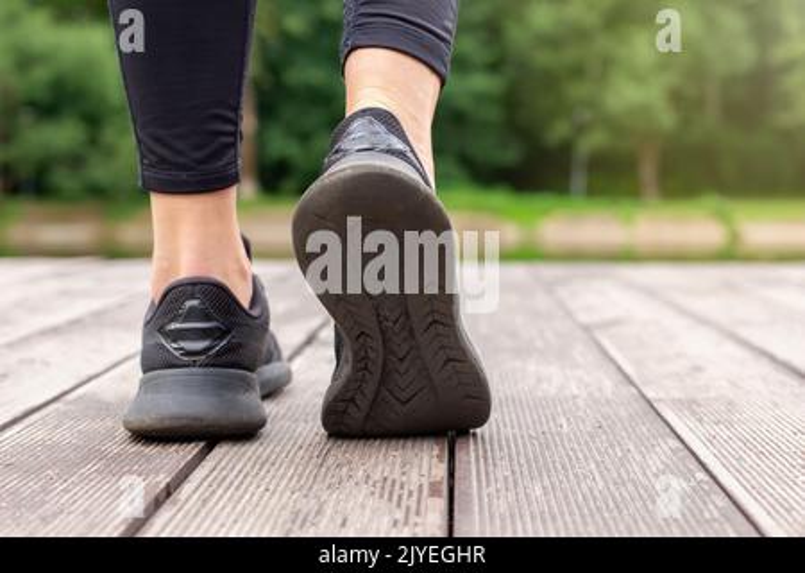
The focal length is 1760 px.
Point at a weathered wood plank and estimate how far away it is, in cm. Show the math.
Pixel: (312, 475)
Endpoints: (161, 507), (444, 468)
Size in pixels = sqrt((444 - 161)^2 + (507 - 468)^2) = 286 px
Physical size ≈ 16.6 cm
Depth = focal length * physical size / size in pixels = 1760 * 16.6 / 286 = 102.2 cm
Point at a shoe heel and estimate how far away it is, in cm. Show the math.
Pixel: (195, 405)
Endpoints: (129, 407), (262, 403)
Size in pixels = sqrt((262 - 129)^2 + (407 - 403)^2) = 133 px
Physical size ≈ 8.5 cm
Depth = focal length * physical size / size in pixels = 1760 * 8.5 / 133 = 112.5 cm
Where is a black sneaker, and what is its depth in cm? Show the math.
Pixel: (387, 324)
Endpoints: (355, 113), (415, 432)
Size in pixels = sqrt((415 - 355)^2 + (432 - 113)^2) = 325 px
Physical size ≈ 20.1 cm
Depth = focal length * physical size / size in pixels = 1760 * 20.1 / 325 = 108.8 cm
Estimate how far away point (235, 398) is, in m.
1.146
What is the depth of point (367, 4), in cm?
116.0
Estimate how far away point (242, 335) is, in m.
1.182
